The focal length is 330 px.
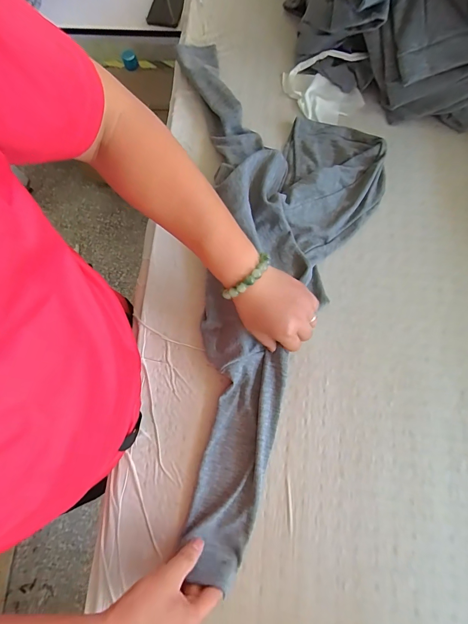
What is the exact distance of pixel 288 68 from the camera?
2.021ft

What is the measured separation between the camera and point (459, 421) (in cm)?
47.3

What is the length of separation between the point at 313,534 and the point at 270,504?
0.222 ft

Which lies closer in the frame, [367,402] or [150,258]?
[367,402]

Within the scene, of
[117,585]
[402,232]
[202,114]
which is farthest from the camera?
[202,114]

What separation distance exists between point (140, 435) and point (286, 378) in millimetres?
226

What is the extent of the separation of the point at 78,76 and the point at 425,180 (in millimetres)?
542

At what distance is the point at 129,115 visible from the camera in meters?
0.30

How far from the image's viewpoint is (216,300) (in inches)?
19.73

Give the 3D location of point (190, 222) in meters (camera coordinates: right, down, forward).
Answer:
(-0.047, -0.096, 0.352)

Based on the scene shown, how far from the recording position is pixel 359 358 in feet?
1.62

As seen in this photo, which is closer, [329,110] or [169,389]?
[169,389]

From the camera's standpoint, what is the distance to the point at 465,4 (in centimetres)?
49.2

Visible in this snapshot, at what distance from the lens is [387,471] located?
0.45 m

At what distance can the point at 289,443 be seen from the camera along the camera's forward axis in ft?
1.53

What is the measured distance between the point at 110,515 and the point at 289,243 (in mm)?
469

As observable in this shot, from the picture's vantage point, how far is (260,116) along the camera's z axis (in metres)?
0.59

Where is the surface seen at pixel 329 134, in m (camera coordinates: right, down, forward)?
(0.166, -0.307, 0.570)

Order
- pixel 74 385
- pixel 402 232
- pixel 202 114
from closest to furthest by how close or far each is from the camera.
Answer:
pixel 74 385
pixel 402 232
pixel 202 114

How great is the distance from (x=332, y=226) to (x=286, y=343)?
0.716 feet

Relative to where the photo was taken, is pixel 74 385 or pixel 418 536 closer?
pixel 74 385

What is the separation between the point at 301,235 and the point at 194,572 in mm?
479

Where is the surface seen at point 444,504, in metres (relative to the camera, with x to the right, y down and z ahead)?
(0.283, 0.258, 0.441)
